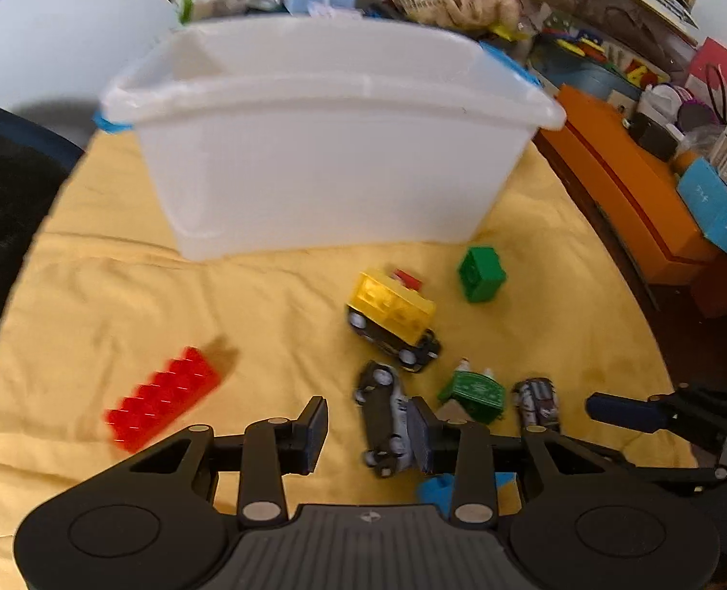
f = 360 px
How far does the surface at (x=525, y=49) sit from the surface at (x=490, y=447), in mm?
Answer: approximately 766 millimetres
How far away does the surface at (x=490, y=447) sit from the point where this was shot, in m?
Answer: approximately 0.085 metres
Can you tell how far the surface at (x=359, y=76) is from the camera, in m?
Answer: approximately 0.149 metres
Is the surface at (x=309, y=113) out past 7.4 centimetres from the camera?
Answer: yep
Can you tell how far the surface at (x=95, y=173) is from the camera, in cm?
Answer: approximately 29.3 centimetres
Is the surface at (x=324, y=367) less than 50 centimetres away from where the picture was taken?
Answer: yep
